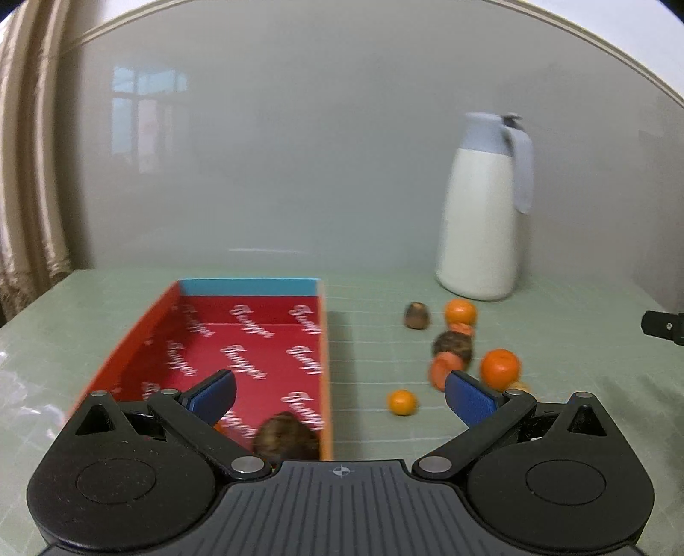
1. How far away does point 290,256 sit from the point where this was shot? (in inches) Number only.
22.0
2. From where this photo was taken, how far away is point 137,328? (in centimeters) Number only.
24.4
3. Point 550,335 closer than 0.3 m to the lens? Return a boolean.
False
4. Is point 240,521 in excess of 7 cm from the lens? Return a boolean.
False
